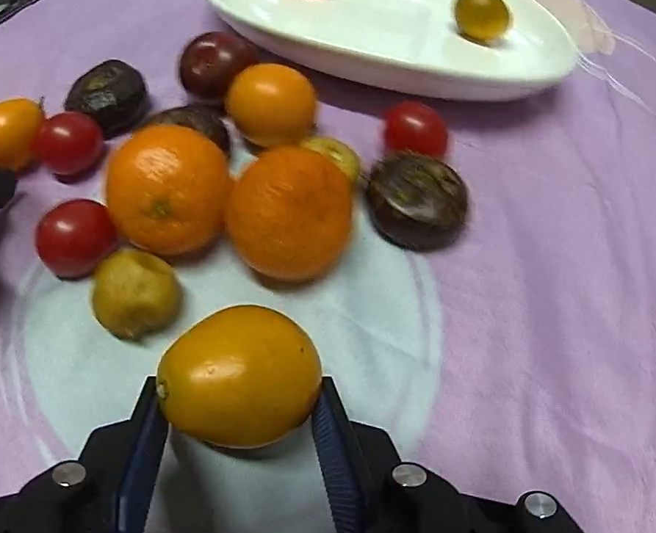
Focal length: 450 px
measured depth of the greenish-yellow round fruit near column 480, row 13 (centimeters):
25.8
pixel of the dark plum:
column 215, row 61
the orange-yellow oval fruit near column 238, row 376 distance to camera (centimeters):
9.7
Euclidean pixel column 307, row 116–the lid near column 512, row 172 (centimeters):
No lid in this image
